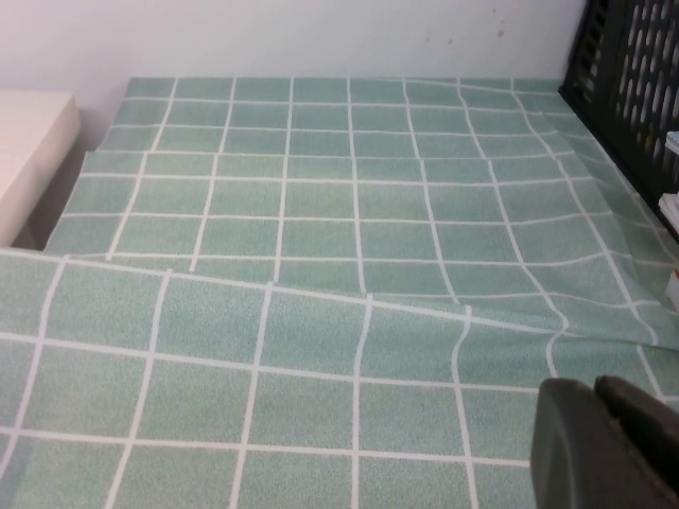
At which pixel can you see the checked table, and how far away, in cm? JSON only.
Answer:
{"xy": [319, 319], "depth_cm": 31.3}

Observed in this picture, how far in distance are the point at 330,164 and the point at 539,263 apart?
16.9 centimetres

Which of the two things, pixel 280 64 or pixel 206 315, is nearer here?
pixel 206 315

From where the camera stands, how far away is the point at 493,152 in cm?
49.4

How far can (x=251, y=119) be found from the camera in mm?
525

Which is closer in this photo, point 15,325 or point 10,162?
point 15,325

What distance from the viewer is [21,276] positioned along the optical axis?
1.016ft

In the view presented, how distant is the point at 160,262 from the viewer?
1.245 ft

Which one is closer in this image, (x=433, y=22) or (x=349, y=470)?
(x=349, y=470)

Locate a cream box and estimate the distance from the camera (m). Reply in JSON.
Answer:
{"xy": [32, 148], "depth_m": 0.483}

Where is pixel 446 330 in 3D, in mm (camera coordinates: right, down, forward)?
(51, 34, 314)

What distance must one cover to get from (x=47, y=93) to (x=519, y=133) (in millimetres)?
399

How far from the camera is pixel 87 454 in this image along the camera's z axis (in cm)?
27.8

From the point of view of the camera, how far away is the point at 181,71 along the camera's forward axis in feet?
1.89

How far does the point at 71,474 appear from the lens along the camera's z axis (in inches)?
10.65

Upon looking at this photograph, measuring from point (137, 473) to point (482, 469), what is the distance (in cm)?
14.6

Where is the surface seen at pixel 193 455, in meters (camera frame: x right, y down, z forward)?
(-0.064, 0.084, 0.280)

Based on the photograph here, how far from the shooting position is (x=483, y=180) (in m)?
0.46

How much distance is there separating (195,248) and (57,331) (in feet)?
0.34
